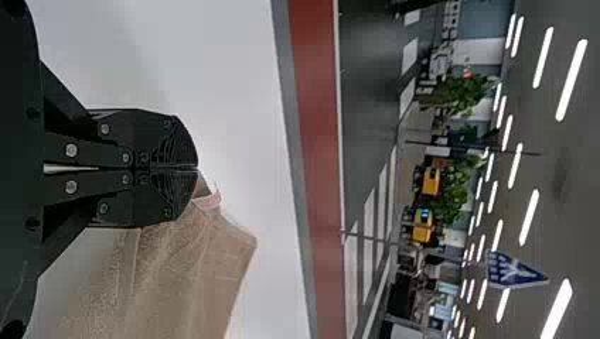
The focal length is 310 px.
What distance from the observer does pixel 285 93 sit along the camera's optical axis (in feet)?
7.01

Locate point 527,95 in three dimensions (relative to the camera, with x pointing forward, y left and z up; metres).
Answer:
(7.805, -5.840, 1.880)

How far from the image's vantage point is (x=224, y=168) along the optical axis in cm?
40.9

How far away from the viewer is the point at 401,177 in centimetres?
755.0

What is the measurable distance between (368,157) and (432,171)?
5.63m

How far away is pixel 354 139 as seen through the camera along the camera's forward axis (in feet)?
12.52

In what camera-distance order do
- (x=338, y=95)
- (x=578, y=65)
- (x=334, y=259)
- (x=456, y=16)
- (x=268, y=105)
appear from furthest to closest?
1. (x=456, y=16)
2. (x=578, y=65)
3. (x=334, y=259)
4. (x=338, y=95)
5. (x=268, y=105)

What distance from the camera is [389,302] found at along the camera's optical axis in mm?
8504

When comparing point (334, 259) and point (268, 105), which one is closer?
point (268, 105)

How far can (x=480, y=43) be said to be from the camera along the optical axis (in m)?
12.47

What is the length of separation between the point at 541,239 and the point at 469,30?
407.97 inches

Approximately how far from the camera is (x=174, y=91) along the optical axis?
1.058ft

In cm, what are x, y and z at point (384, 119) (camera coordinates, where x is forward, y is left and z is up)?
(516.0, -141.5, 82.5)

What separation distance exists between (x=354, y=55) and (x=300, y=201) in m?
1.84

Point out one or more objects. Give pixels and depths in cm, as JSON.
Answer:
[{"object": "pinkish tag", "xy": [208, 201], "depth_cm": 38.0}, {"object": "blue sign", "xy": [511, 271], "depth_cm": 284.1}]

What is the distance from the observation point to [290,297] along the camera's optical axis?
654 mm

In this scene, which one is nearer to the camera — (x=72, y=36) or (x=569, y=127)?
(x=72, y=36)

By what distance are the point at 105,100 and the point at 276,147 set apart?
11.36 inches
